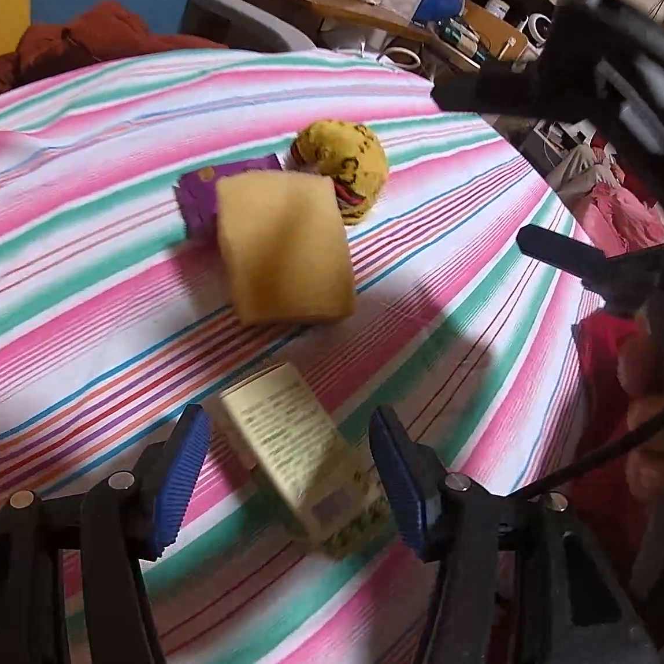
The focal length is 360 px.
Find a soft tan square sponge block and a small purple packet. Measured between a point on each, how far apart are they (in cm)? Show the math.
Soft tan square sponge block: at (278, 221), depth ~ 14.6 cm
Small purple packet: at (195, 193), depth ~ 18.5 cm
Difference across the image ~ 5.5 cm
Depth difference = 18.5 - 14.6 = 3.9 cm
Straight-line distance = sqrt(difference across the image**2 + depth difference**2) = sqrt(5.5**2 + 3.9**2) = 6.7 cm
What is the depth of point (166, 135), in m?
0.220
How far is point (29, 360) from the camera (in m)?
0.129
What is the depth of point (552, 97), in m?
0.060
